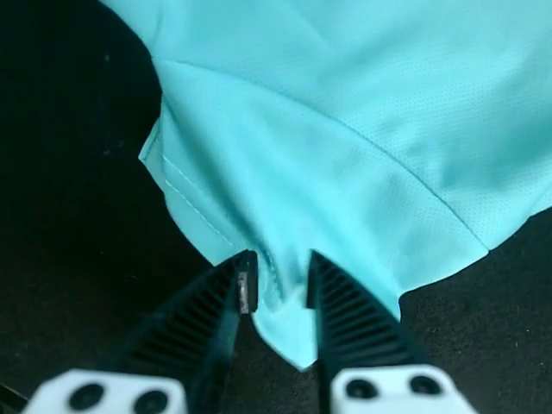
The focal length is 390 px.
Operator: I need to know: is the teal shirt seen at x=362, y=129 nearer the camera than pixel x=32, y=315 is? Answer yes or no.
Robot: Yes.
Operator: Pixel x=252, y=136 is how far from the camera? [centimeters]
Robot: Around 14.4 cm.
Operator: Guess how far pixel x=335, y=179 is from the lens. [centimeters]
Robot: Around 15.2 cm.
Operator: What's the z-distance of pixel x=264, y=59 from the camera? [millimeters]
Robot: Around 140 mm.
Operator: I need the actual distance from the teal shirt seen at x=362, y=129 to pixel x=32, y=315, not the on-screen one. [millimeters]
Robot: Around 167 mm.
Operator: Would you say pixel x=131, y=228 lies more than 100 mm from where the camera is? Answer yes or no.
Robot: Yes.
